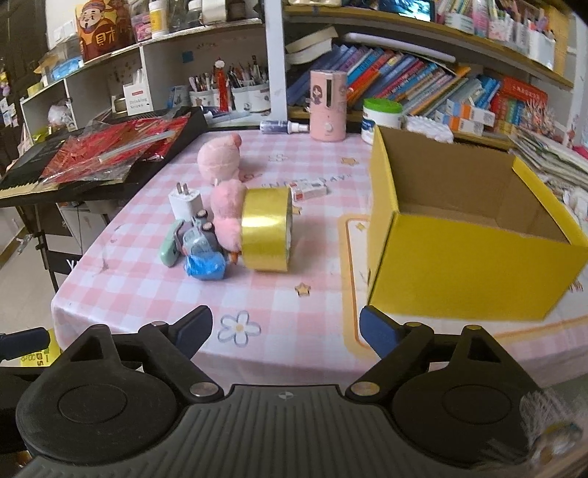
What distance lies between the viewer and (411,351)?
0.07 metres

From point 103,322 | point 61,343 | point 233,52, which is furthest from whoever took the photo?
point 233,52

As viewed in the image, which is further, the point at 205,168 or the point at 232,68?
the point at 232,68

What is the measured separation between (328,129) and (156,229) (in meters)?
0.44

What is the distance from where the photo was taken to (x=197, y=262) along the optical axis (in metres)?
0.29

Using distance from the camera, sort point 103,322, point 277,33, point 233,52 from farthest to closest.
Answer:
point 233,52 → point 277,33 → point 103,322

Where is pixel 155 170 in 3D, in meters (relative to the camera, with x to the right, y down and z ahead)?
(-0.273, -0.158, 0.529)

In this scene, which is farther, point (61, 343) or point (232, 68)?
point (232, 68)

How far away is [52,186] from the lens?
1.667 feet

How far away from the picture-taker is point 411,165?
363mm

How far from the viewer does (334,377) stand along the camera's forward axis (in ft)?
0.74

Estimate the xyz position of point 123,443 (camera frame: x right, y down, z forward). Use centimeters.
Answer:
(-3.0, 3.7, 3.5)

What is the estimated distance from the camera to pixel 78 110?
0.78m

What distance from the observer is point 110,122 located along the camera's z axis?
2.359 ft

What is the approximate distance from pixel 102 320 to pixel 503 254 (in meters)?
0.41

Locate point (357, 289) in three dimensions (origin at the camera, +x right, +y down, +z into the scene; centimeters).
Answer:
(8.0, 4.9, 28.8)

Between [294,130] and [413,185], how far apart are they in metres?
0.37

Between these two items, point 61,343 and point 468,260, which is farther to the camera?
point 61,343

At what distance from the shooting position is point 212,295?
28.8 centimetres

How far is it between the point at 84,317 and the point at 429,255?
14.71 inches

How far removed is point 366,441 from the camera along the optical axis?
0.04 m

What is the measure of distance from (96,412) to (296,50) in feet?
2.54

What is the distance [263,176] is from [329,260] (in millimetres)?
234
